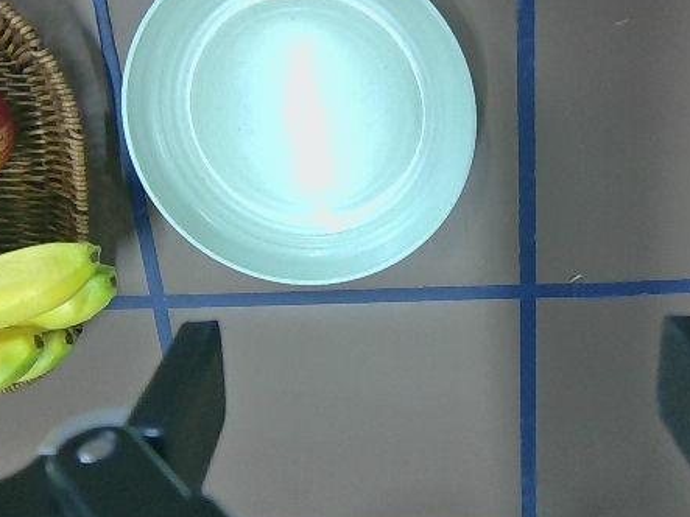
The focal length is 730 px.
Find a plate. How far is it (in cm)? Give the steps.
Pixel: (301, 98)
Opposite edges: (123, 110), (475, 110)
Size in the image = 475 - 123 = 352 px
True size: about 19.3 cm
Depth = focal length * true size / size in the image = 730 * 19.3 / 352 = 40.0 cm
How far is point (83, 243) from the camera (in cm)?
37.9
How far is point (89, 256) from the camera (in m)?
0.378
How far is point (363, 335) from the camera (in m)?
0.471
